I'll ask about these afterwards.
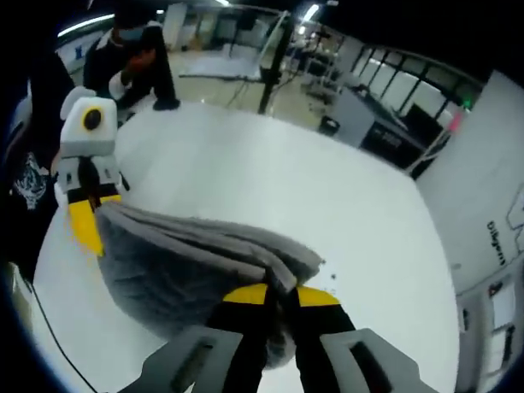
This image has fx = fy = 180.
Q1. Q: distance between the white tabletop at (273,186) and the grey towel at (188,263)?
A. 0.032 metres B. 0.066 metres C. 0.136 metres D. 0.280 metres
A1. D.

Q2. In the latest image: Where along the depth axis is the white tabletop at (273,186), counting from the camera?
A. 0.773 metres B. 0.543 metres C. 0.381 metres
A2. C.

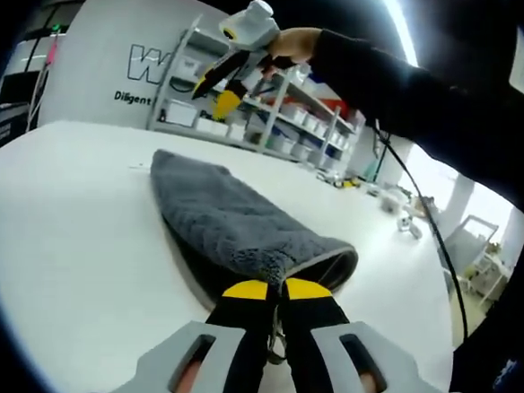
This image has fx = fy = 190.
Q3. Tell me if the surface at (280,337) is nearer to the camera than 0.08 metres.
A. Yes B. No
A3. B.

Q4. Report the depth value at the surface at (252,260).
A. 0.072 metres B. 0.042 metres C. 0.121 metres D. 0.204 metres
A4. C.

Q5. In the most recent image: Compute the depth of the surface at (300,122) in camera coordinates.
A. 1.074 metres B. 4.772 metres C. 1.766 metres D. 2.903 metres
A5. D.

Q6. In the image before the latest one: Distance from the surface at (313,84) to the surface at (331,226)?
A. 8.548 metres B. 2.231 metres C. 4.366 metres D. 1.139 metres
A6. C.

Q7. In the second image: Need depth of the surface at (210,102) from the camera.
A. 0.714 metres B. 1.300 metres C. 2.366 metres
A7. C.

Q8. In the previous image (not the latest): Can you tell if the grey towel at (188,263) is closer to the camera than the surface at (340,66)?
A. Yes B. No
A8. A.

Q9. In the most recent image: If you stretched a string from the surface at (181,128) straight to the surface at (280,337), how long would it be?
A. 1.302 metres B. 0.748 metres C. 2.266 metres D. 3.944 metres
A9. C.

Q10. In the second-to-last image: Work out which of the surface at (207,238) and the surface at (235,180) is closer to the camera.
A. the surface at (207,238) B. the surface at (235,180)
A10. A.

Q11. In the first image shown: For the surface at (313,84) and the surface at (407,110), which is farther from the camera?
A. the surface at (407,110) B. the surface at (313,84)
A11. B.

